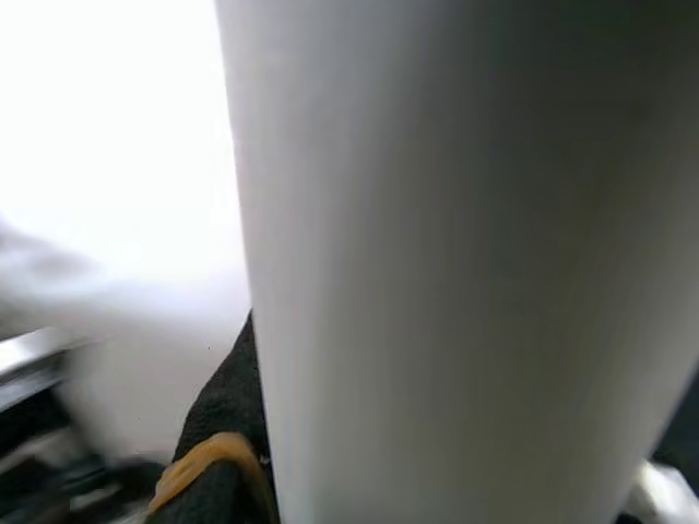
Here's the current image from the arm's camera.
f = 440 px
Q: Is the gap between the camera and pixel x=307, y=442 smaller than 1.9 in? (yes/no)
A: no
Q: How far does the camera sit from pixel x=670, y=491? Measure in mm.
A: Depth: 68 mm.
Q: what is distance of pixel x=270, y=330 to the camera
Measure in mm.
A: I'd estimate 64 mm.
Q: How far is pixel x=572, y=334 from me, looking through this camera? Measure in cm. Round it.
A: Pixel x=572, y=334 sits about 5 cm away.
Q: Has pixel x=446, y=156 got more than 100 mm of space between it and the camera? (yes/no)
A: no
